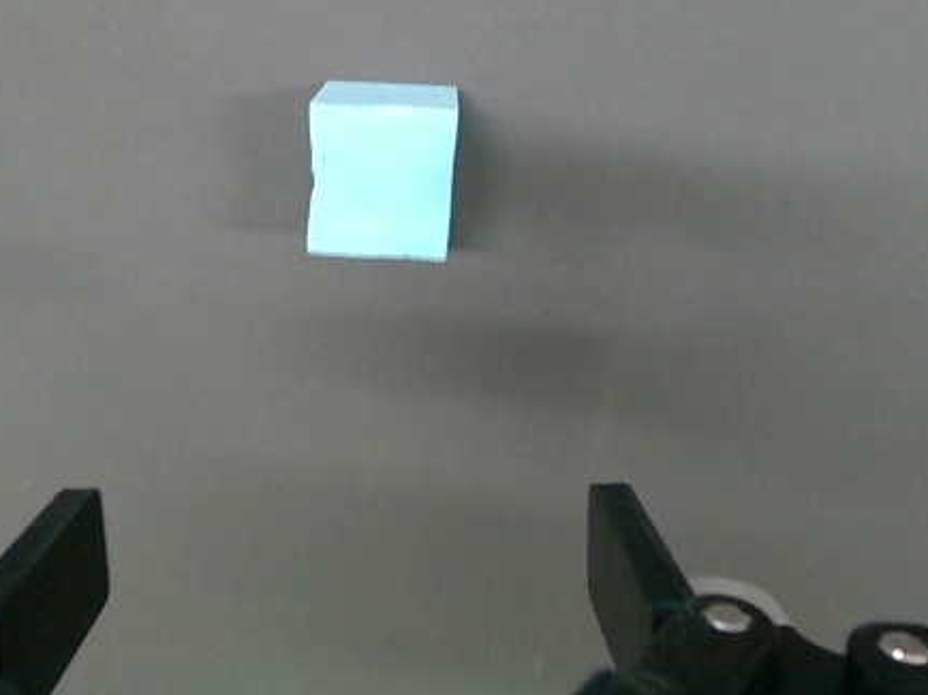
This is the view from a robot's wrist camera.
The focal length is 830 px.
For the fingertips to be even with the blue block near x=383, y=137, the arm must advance 0.152 meters.
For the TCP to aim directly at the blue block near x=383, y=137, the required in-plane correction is 0.003 meters right and 0.082 meters up.
